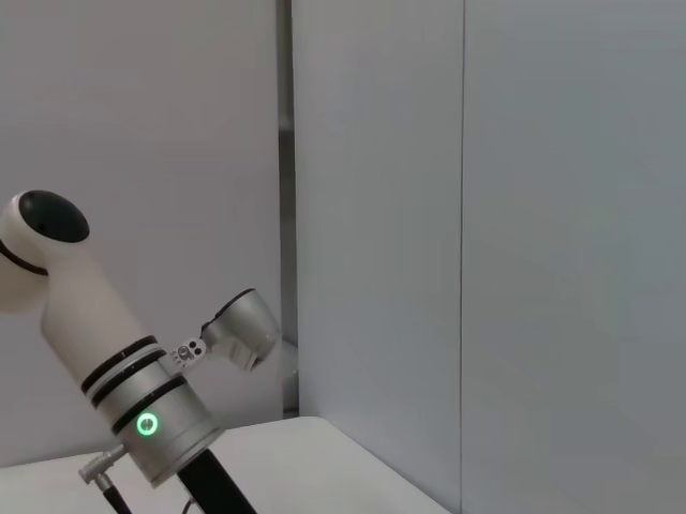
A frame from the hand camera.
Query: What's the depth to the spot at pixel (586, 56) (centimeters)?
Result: 47.1 centimeters
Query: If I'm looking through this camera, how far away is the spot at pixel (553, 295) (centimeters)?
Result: 51.2 centimeters
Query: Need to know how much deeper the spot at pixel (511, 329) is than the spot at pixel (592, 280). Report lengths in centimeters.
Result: 7.6 centimeters
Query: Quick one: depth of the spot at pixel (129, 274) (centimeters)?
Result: 81.1 centimeters
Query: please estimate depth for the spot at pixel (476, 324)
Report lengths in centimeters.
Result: 59.3 centimeters
